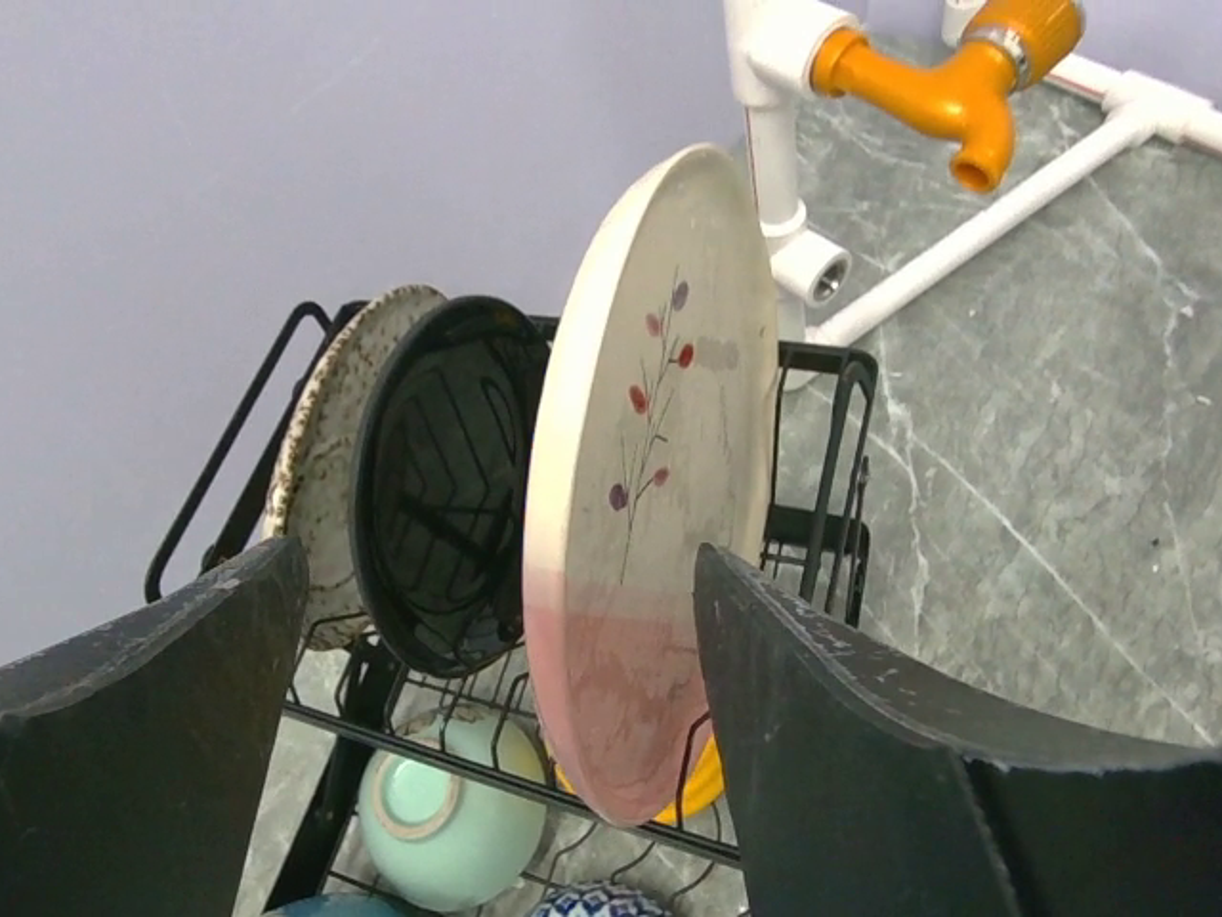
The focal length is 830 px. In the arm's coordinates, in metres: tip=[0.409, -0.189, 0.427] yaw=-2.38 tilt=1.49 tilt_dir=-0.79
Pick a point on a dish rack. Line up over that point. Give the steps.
Dish rack: at (694, 851)
Where the gripper would land: (587, 683)
Gap right in the image ≈ 0.010 m
Gap up in the image ≈ -0.022 m
Image right, in the arm's axes = (cos(yaw), sin(yaw)) = (cos(-2.38), sin(-2.38)) = (-0.724, -0.690)
Image up, in the arm's axes = (-sin(yaw), cos(yaw)) = (0.690, -0.724)
Move = gap right × image right + gap up × image up = 0.010 × (-0.724, -0.690) + (-0.022) × (0.690, -0.724) = (-0.022, 0.009) m
Goal = tip + move = (0.409, -0.189) + (-0.022, 0.009) = (0.387, -0.180) m
Distance to move = √((-0.022)² + 0.009²) = 0.024 m
Lined up already (within 0.02 m)? 0.024 ≥ 0.02, so no
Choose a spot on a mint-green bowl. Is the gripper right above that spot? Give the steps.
Mint-green bowl: at (453, 831)
Where the gripper would land: (587, 683)
Gap right in the image ≈ -0.139 m
Gap up in the image ≈ 0.018 m (measured in the arm's xy plane; from this camera angle, the point appears below the landing spot)
Image right, in the arm's axes = (cos(yaw), sin(yaw)) = (cos(-2.38), sin(-2.38)) = (-0.724, -0.690)
Image up, in the arm's axes = (-sin(yaw), cos(yaw)) = (0.690, -0.724)
Move = gap right × image right + gap up × image up = -0.139 × (-0.724, -0.690) + 0.018 × (0.690, -0.724) = (0.113, 0.083) m
Goal = tip + move = (0.409, -0.189) + (0.113, 0.083) = (0.522, -0.106) m
Distance to move = √(0.113² + 0.083²) = 0.140 m
Lined up (within 0.02 m)? 0.140 ≥ 0.02, so no
